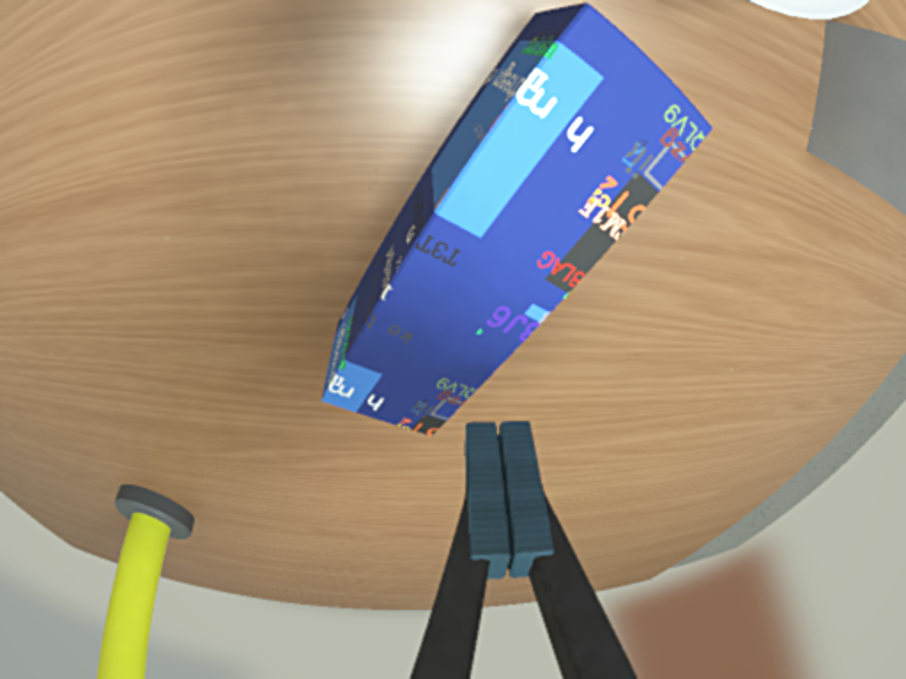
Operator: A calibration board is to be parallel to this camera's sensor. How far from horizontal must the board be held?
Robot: Roughly 42°
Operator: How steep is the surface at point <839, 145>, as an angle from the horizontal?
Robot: Roughly 90°
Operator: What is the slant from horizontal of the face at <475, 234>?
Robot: Roughly 0°
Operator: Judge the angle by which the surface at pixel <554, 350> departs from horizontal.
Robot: Roughly 0°
